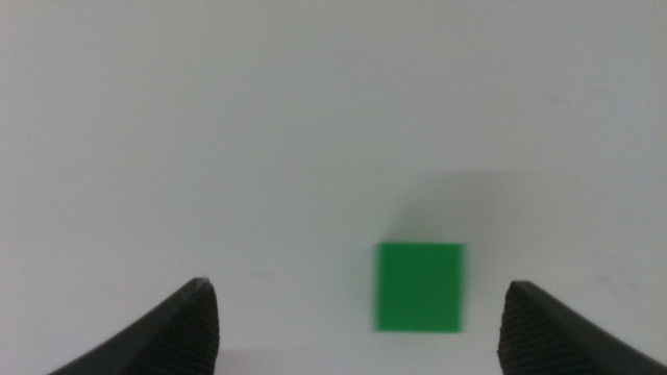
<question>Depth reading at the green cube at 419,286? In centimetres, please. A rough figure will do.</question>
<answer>Around 27 centimeters.</answer>
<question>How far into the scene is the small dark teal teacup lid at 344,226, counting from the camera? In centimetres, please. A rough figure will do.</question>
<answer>I can't tell, because I don't see any small dark teal teacup lid.</answer>
